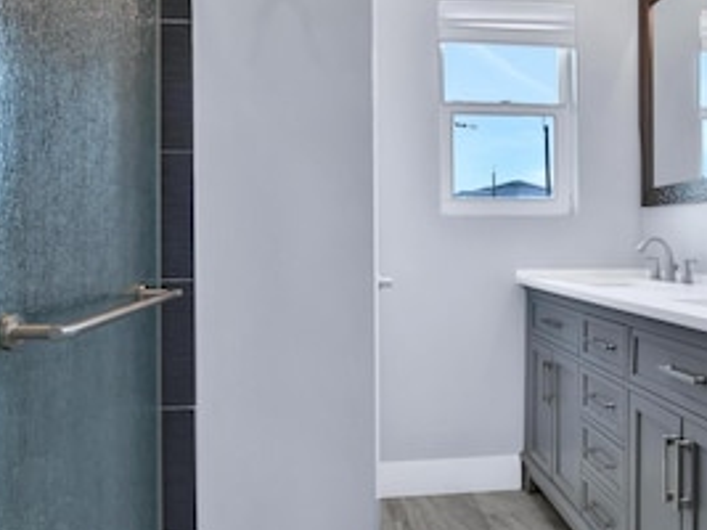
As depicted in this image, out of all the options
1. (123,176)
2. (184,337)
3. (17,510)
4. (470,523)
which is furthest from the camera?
(470,523)

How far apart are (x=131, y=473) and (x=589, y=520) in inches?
57.1

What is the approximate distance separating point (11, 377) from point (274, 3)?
1.11m

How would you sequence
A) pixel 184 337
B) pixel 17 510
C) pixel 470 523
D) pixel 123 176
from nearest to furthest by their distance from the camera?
pixel 17 510, pixel 123 176, pixel 184 337, pixel 470 523

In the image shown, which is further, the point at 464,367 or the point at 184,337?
the point at 464,367

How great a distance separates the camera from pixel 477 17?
2919mm

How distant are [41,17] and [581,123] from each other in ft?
7.69

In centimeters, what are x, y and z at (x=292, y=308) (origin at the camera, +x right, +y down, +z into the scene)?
(-14, 10, 180)

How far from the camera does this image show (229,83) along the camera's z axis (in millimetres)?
1766

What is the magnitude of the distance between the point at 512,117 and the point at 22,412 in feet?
7.84

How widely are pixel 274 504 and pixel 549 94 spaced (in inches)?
79.3

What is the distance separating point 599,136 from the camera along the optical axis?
2.95 m

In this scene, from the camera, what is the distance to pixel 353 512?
5.94 feet

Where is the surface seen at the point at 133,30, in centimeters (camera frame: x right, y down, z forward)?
(-44, -48, 154)

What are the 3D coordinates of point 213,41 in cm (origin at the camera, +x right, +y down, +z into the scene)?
(-32, -53, 176)

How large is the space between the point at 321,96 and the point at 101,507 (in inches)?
39.3

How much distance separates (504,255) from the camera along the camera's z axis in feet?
9.81

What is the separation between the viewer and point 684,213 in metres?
2.62

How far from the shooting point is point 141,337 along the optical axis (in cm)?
162

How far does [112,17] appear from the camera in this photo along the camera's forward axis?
1.39 meters

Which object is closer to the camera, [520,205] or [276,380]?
[276,380]

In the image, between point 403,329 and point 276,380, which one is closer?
point 276,380

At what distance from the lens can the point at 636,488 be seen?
1916mm
